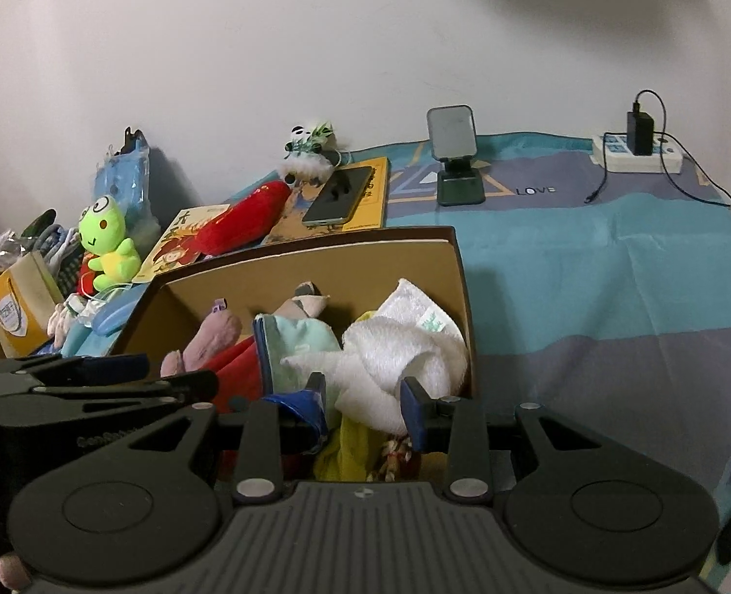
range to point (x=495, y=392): 28.9 cm
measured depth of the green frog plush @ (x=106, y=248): 56.3 cm
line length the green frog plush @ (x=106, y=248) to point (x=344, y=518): 72.2 cm
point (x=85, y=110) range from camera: 60.5 cm
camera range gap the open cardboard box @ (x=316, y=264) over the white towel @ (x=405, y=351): 12.2 cm
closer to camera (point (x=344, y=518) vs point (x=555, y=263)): point (x=344, y=518)
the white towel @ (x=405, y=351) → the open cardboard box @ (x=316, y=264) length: 15.5 cm
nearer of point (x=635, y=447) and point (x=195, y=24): point (x=635, y=447)
